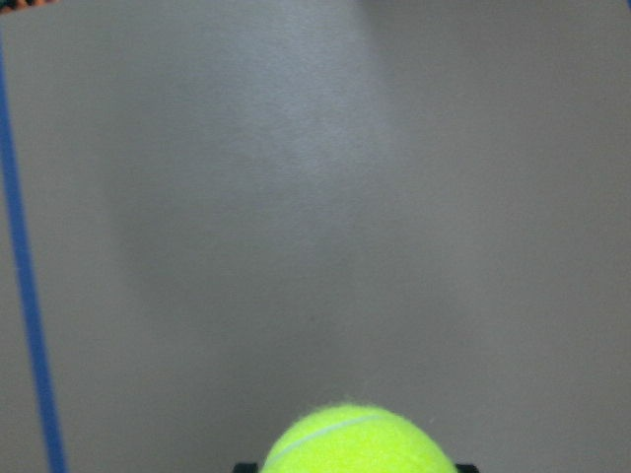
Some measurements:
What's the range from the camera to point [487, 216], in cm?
26.8 centimetres
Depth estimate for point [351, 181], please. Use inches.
10.8 inches
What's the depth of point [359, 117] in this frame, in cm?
28.1 centimetres
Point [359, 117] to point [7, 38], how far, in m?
0.239 metres
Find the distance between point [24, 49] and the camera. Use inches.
11.7 inches
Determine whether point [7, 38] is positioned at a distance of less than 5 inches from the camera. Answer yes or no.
No
